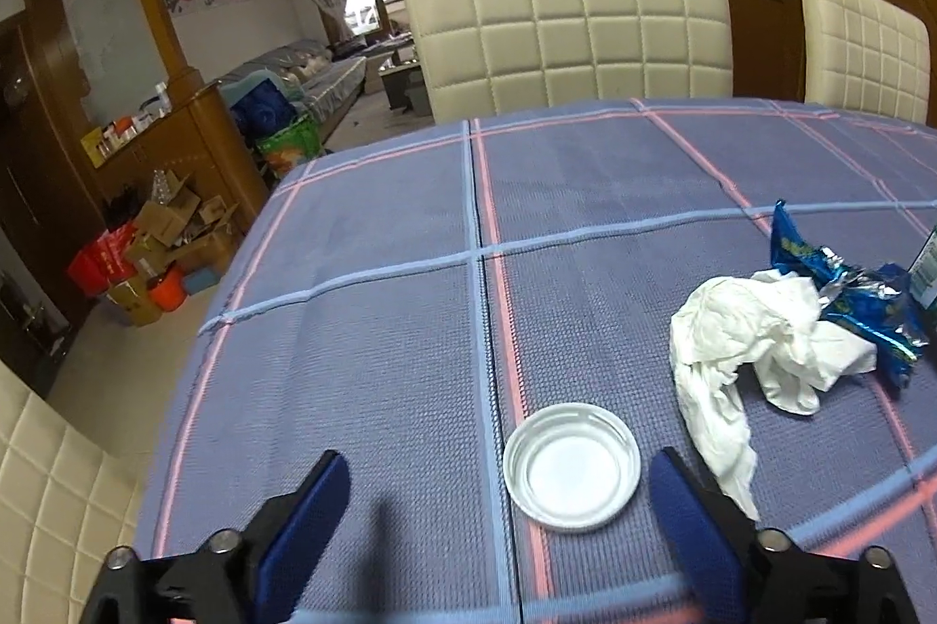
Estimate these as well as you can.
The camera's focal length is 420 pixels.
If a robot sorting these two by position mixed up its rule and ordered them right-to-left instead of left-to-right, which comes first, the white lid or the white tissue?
the white tissue
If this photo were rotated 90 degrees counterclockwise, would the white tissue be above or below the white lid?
above
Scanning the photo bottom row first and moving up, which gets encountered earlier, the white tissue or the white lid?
the white lid
